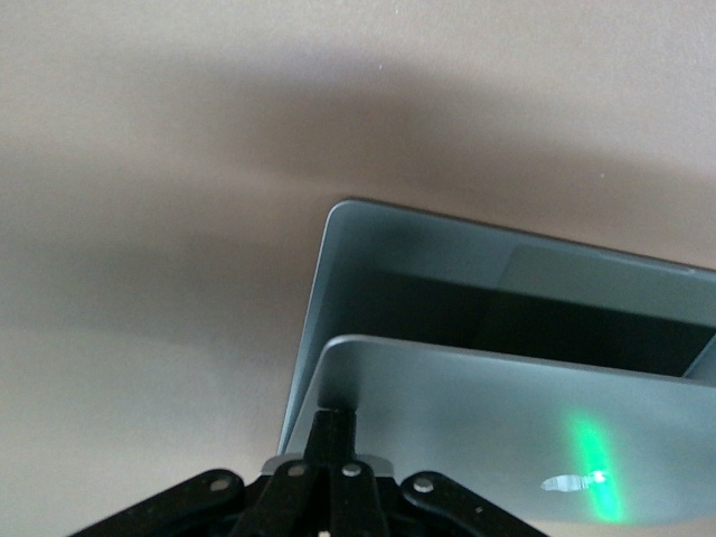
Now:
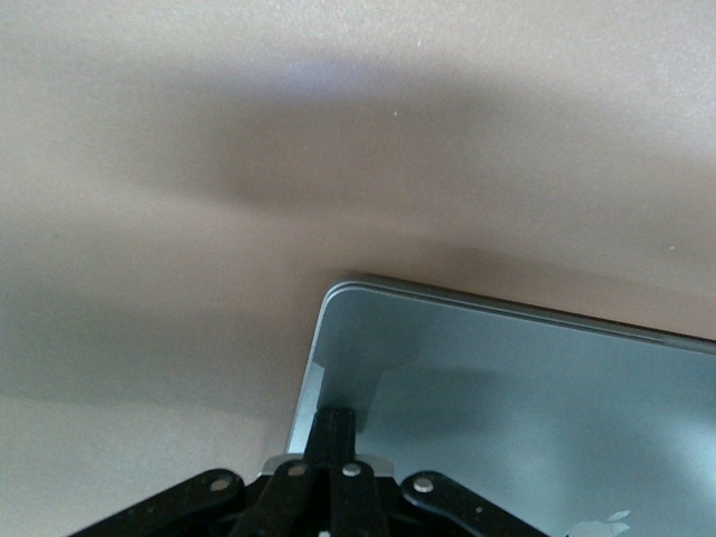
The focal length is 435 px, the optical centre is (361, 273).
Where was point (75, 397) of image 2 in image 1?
[130, 306]
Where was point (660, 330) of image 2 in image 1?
[597, 245]
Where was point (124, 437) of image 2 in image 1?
[168, 341]
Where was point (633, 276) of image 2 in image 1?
[572, 198]
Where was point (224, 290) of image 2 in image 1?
[249, 212]
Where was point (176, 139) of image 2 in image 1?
[214, 88]
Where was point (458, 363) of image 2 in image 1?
[435, 271]
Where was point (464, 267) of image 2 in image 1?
[437, 191]
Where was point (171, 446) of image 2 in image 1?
[206, 349]
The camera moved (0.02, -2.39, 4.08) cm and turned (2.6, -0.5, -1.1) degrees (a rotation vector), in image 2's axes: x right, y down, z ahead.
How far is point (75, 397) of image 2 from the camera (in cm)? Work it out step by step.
Same point in image 1: (130, 306)
Lens distortion: small
With the camera's turn undone = (130, 306) rotated by (-2.6, 0.5, 1.1) degrees = (133, 321)
Shift in y = 321 − 397 = -76 px
Pixels from centre = 321 − 273 = 48 px
Depth = (focal length × move down − pixels from centre × move ahead) ÷ shift = (435 × (-2.39) − 48 × 4.08) ÷ (-76) = (-1039.65 − 195.84) ÷ (-76) = -1235.49 ÷ (-76) = 16.3 cm
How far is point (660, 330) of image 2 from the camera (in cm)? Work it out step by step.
Same point in image 1: (597, 245)
Lens distortion: small
With the camera's turn undone = (597, 245) rotated by (-2.6, 0.5, 1.1) degrees = (602, 269)
Shift in y = 269 − 330 = -61 px
Pixels from centre = 269 − 273 = -4 px
Depth = (focal length × move down − pixels from centre × move ahead) ÷ shift = (435 × (-2.39) − (-4) × 4.08) ÷ (-61) = (-1039.65 − (-16.32)) ÷ (-61) = -1023.33 ÷ (-61) = 16.8 cm
